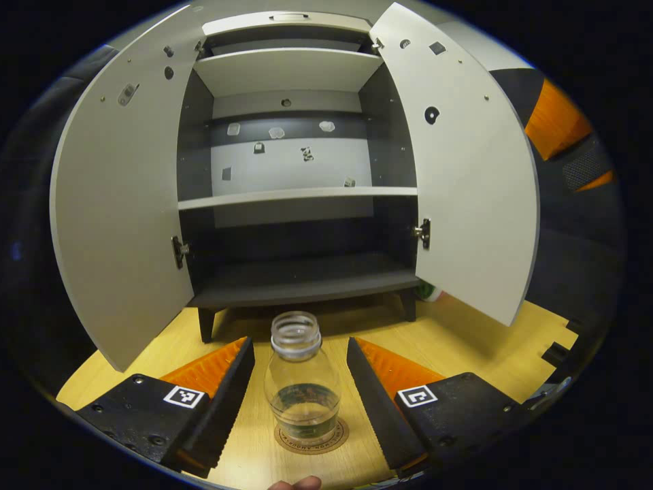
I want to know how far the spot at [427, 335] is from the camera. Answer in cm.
39.1 centimetres.
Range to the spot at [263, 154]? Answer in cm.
56.4 centimetres.
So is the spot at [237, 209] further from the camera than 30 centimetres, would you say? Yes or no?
Yes.
